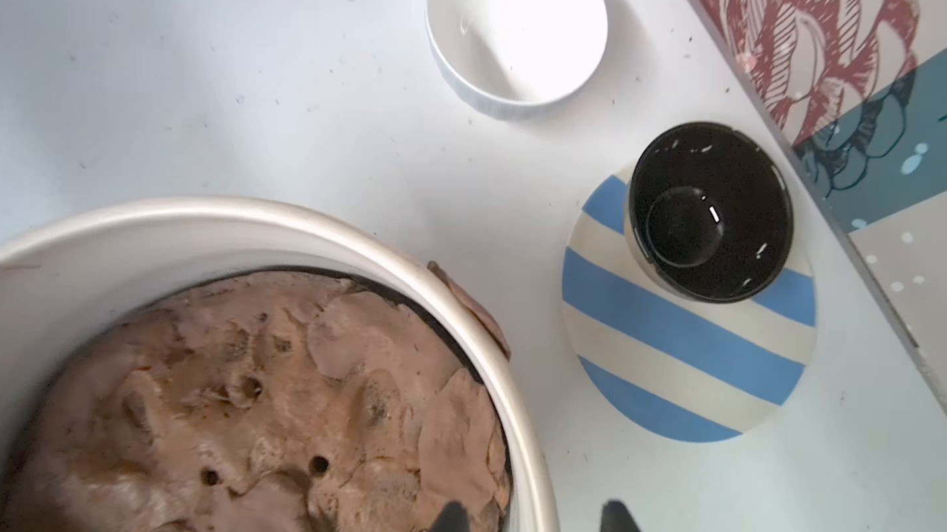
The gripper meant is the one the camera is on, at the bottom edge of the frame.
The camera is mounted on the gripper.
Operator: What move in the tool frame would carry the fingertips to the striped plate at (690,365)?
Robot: 11.4 cm to the right, 11.6 cm down, 20.3 cm forward.
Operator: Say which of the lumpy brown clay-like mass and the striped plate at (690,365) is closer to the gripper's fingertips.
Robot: The lumpy brown clay-like mass.
